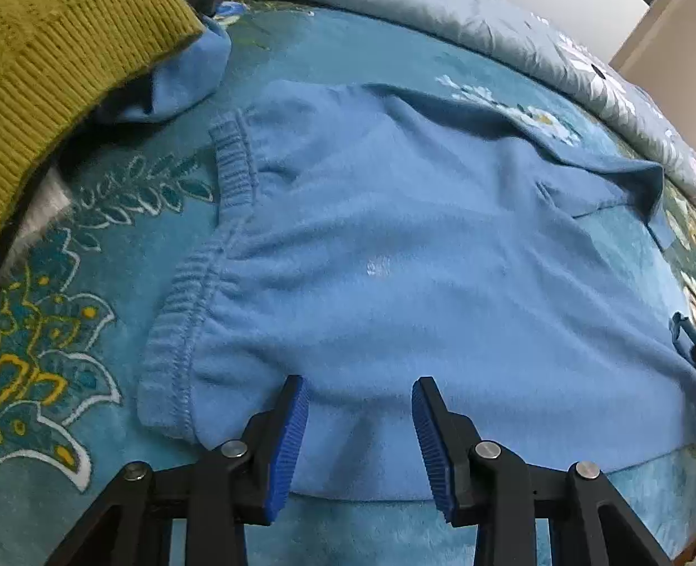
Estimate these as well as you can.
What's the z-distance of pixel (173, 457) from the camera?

Approx. 117 millimeters.

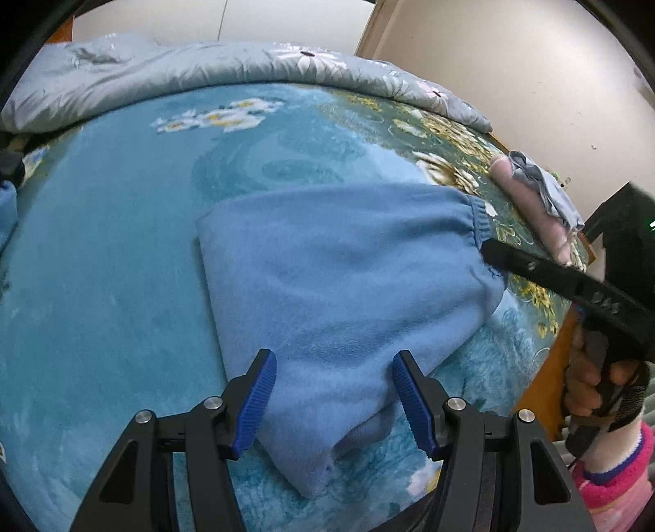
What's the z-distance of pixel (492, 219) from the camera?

Approx. 318 millimeters.

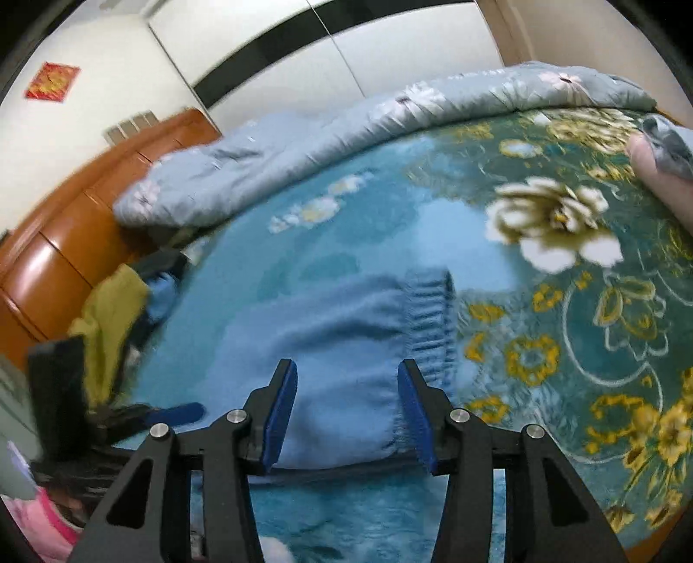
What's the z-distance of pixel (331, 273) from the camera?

Approx. 299 millimeters.

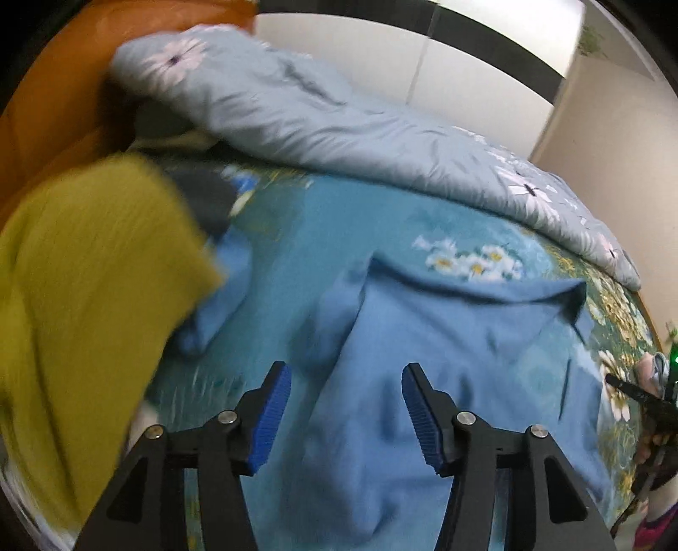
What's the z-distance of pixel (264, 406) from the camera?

Approx. 81 millimeters.

